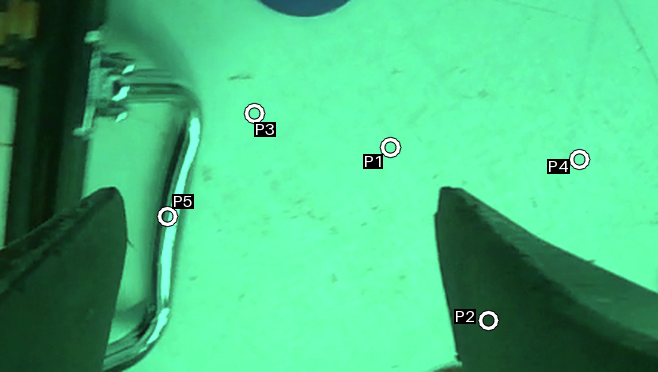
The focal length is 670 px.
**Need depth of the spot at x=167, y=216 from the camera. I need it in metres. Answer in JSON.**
{"result_m": 0.234}

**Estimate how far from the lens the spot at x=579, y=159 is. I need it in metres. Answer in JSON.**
{"result_m": 0.245}

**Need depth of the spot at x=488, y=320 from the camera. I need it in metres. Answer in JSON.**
{"result_m": 0.116}

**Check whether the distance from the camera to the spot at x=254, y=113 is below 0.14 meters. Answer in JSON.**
{"result": false}

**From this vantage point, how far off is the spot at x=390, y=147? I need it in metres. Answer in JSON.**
{"result_m": 0.238}

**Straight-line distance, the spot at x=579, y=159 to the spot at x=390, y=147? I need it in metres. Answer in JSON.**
{"result_m": 0.069}

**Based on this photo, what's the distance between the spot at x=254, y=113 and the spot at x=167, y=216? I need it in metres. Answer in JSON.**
{"result_m": 0.048}

